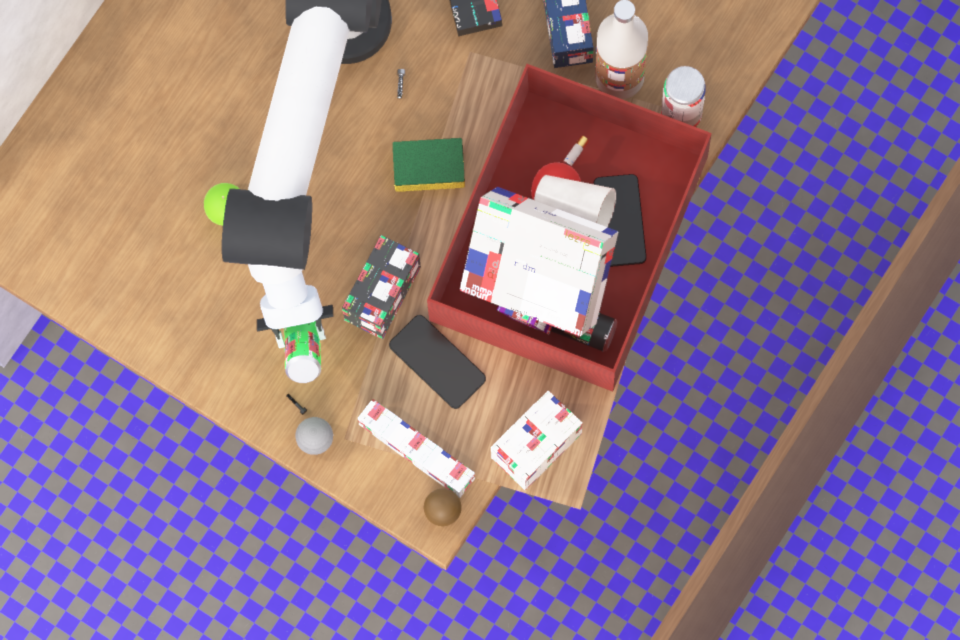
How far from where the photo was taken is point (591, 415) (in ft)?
17.155

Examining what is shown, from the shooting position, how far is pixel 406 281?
522.5 centimetres

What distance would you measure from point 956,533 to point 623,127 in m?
1.086

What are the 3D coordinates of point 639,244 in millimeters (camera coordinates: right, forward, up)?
(243, 5284, 115)

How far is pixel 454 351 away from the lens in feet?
17.222

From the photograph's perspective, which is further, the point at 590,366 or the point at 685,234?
the point at 685,234

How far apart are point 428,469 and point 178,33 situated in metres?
0.810

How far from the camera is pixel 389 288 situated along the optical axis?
5.202m

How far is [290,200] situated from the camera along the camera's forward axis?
4.989m

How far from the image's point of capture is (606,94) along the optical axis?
5.232 metres

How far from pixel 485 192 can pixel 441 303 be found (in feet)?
0.800

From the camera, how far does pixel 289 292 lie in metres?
5.064

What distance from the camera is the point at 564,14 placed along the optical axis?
5316 millimetres

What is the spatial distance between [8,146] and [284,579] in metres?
1.014

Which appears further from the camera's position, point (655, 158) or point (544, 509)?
point (544, 509)

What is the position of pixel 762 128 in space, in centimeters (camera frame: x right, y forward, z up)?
(50.2, 614.9, 34.0)
